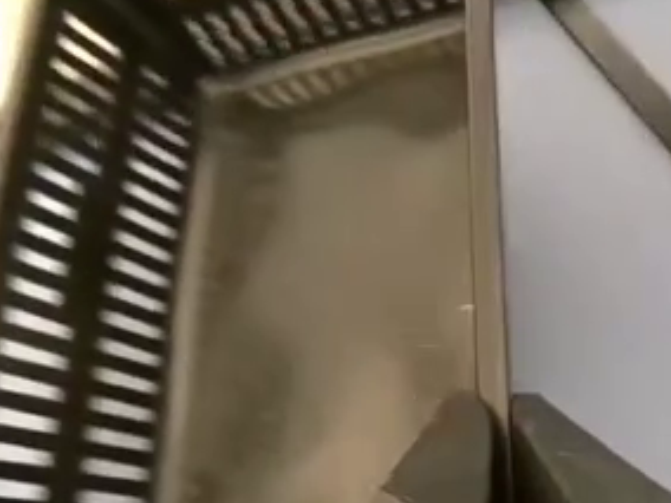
Query: What's farther from the viewpoint: the surface at (556, 43) or the black basket at (256, 251)?
Result: surface at (556, 43)
Query: From where this photo was taken, how far away is the surface at (511, 494)? Measure in metres. Number only.
Result: 0.089
Query: Which sits closer to the camera, the surface at (140, 41) or the surface at (419, 324), in this frame?
Result: surface at (419, 324)
Query: Could you estimate how far the surface at (112, 298) is from the camera? Measure in metres. Number only.
Result: 0.187
Query: The surface at (64, 69) — depth? Measure in metres. Number only.
Result: 0.194
Query: Estimate how far from the lens the surface at (461, 46) is. Measure in metres. Number only.
Result: 0.206
